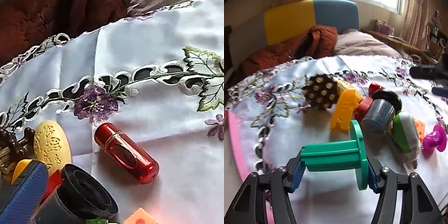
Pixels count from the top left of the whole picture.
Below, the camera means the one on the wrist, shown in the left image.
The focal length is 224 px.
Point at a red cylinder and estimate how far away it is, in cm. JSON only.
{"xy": [126, 153], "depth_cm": 18.8}
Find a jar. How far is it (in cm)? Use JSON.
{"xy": [77, 202], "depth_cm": 14.5}
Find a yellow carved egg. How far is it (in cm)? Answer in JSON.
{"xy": [52, 142], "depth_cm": 21.2}
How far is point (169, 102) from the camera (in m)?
0.231
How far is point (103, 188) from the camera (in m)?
0.171
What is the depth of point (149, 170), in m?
0.177
